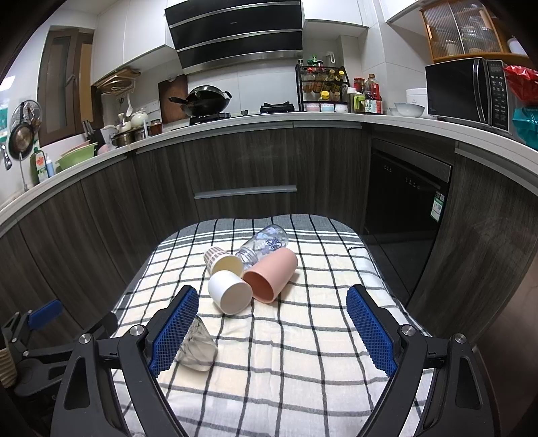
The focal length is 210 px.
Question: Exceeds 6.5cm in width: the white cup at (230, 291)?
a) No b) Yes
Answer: b) Yes

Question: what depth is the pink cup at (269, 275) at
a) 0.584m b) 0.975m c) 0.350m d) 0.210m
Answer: c) 0.350m

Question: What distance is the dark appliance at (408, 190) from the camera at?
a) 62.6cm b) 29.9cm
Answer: a) 62.6cm

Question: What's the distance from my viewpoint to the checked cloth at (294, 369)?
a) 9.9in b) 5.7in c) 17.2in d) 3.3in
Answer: a) 9.9in

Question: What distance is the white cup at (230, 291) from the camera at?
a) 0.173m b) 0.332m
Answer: b) 0.332m

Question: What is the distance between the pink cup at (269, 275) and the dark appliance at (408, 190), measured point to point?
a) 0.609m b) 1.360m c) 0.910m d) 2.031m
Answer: a) 0.609m

